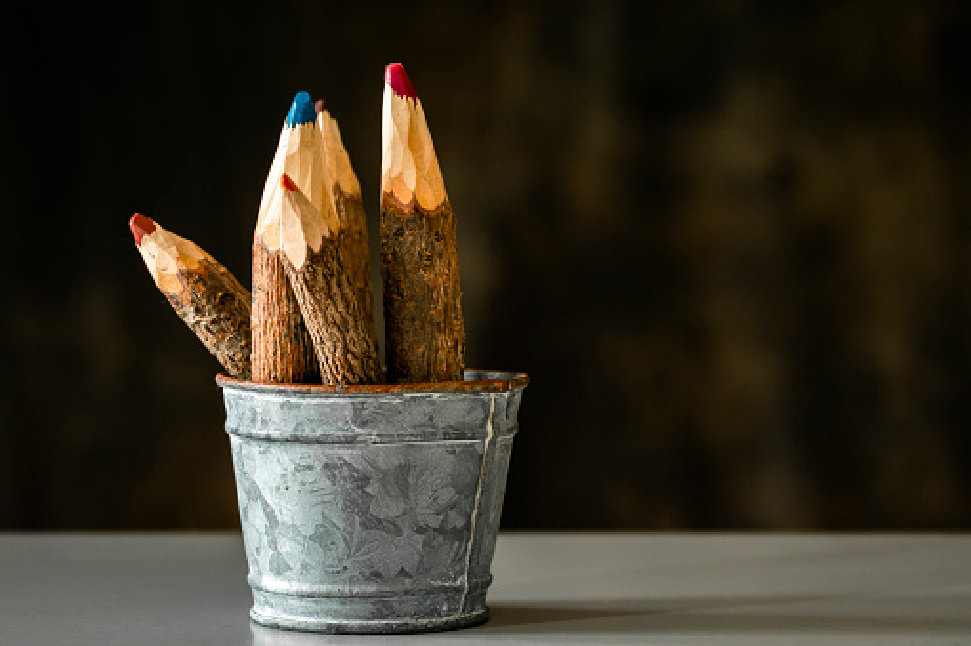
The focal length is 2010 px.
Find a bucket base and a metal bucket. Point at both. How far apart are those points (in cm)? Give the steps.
Bucket base: at (371, 612), depth ≈ 47.8 cm
Metal bucket: at (372, 500), depth ≈ 47.3 cm
Offset in the image plane ≈ 2.7 cm
Depth offset = 47.8 - 47.3 = 0.5 cm
Total distance = √(offset in the image plane² + depth offset²) = √(2.7² + 0.5²) = 2.7 cm
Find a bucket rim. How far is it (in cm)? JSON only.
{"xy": [468, 383], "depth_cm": 47.8}
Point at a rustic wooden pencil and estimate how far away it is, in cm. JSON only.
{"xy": [416, 246], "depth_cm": 48.5}
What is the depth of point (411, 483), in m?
0.475
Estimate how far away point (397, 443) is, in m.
0.473
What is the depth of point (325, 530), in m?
0.476
